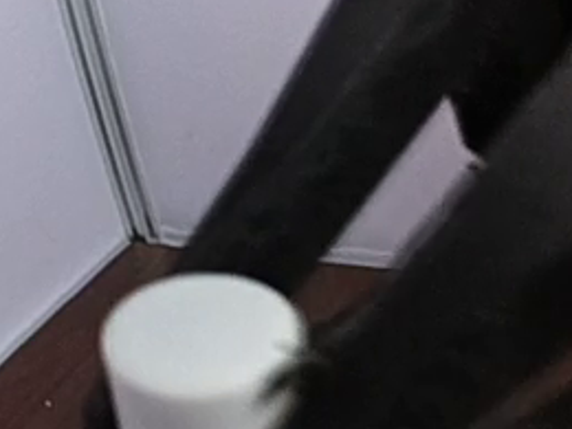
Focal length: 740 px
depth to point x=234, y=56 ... 76.0 cm
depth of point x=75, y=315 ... 76.3 cm
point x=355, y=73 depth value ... 6.7 cm
